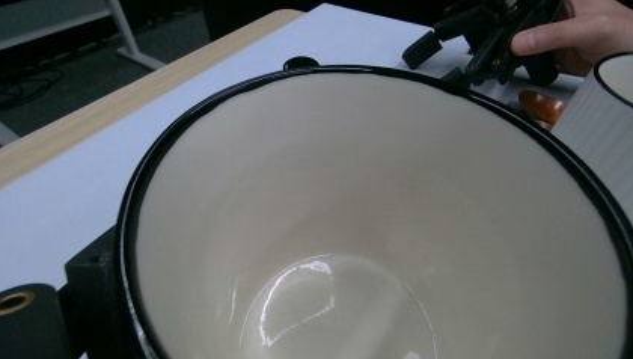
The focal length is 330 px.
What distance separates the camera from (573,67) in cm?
30.6

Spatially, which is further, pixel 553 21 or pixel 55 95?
pixel 55 95

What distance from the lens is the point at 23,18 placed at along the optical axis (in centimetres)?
142.9

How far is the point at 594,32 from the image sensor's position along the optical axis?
24.5 cm

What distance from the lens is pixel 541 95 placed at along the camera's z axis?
1.003ft

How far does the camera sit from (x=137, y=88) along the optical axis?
0.385 m

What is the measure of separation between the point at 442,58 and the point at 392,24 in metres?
0.109

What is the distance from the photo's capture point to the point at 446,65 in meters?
0.375

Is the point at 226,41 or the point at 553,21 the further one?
the point at 226,41

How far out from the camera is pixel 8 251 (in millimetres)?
210

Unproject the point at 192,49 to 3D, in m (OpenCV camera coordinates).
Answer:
(-0.706, -0.740, 1.850)

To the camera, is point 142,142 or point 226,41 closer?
point 142,142

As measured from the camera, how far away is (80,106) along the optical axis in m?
1.488

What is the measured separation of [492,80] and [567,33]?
0.335 ft

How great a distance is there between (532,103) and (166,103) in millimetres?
348

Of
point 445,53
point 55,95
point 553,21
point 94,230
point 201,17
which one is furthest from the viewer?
point 201,17

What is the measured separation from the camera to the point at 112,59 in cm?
178.2

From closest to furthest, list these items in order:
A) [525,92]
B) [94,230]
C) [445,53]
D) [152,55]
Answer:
[94,230], [525,92], [445,53], [152,55]

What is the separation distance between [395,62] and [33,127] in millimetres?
1646

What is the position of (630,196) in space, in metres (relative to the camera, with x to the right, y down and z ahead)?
(0.164, 0.009, 0.170)

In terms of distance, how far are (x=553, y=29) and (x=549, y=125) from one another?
0.077 metres

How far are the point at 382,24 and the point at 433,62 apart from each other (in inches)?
4.74

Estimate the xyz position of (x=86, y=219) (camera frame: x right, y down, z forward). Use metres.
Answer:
(-0.161, 0.028, 0.227)
